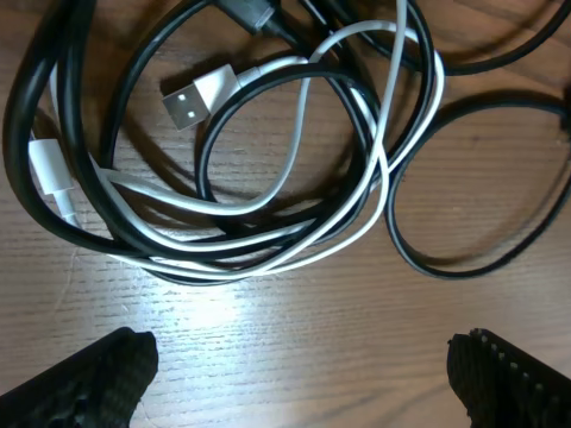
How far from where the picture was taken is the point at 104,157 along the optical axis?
5.10 inches

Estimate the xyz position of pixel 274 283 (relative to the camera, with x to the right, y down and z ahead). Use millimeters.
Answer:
(-5, 32, 179)

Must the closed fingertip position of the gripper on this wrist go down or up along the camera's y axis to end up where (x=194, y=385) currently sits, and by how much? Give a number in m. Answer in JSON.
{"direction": "down", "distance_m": 0.052}

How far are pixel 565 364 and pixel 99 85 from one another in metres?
0.365

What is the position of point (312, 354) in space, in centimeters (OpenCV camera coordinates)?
(1.5, 7.6, 20.8)

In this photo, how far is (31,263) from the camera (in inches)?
5.71

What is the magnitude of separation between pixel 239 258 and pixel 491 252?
0.142m

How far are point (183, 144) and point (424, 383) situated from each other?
0.217m

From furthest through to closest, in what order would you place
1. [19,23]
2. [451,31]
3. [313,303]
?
1. [313,303]
2. [451,31]
3. [19,23]

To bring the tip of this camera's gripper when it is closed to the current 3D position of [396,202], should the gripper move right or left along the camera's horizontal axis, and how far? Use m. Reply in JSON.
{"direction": "right", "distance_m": 0.048}

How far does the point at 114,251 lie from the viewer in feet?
0.454

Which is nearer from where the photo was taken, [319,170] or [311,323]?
[319,170]

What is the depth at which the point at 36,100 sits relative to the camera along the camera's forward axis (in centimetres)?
11.3

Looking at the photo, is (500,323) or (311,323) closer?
(311,323)

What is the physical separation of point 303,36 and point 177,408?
0.184 m

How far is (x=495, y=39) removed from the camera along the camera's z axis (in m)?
0.154

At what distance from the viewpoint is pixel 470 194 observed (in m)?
0.187

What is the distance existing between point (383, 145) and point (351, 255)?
54mm

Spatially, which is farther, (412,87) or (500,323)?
(500,323)

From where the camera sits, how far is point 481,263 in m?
0.212

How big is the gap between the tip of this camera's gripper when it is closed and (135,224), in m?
0.075

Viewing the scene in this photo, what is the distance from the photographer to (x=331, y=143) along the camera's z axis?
0.155m

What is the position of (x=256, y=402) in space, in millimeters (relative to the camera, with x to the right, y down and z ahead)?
(-16, 104, 213)

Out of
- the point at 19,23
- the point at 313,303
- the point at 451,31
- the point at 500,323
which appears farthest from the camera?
the point at 500,323

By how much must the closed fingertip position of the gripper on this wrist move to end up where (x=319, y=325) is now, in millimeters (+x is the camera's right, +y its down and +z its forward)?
(14, 24, 104)

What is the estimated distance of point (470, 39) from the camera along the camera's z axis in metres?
0.151

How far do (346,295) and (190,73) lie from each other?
12.6cm
